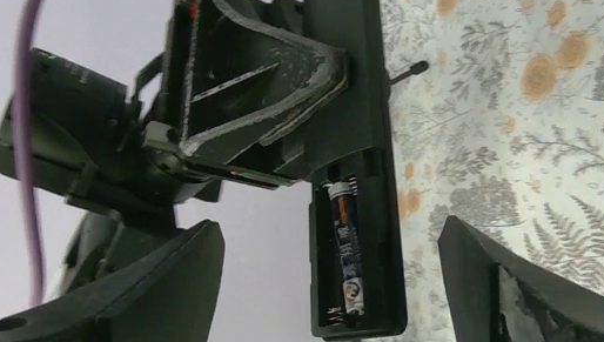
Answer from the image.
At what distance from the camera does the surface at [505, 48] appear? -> 47.3 centimeters
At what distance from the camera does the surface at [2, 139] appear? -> 28.1 centimeters
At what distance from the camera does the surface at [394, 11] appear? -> 68.8 centimeters
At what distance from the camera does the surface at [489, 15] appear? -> 49.7 centimeters
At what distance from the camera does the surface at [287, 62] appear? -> 19.0 centimeters
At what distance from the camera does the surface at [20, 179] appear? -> 28.4 centimeters
